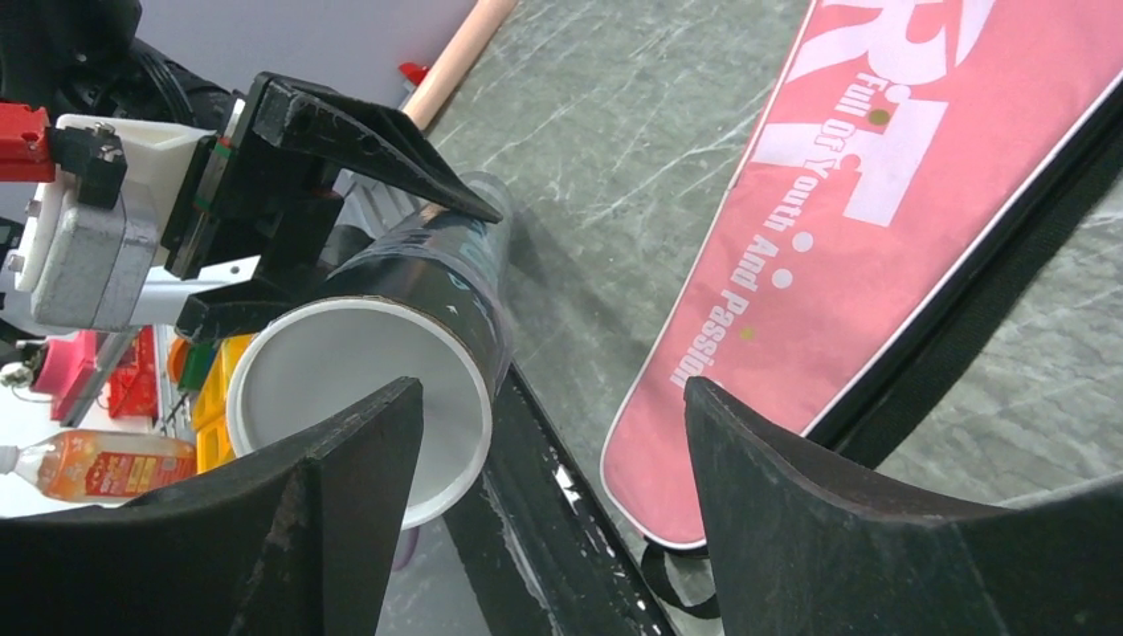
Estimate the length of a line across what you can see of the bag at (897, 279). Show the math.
Physical size ≈ 16.9 cm
Edges: (724, 197), (996, 326)
Apparent size = √((996 − 724)² + (326 − 197)²) = 301 px
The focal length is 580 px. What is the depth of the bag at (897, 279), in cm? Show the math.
Depth = focal length × physical size / apparent size = 580 × 16.9 / 301 = 32.6 cm
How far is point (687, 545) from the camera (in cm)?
32.7
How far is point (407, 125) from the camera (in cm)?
29.3
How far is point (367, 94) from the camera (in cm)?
67.6
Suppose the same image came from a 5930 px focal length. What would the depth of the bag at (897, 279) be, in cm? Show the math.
Depth = focal length × physical size / apparent size = 5930 × 16.9 / 301 = 332.9 cm
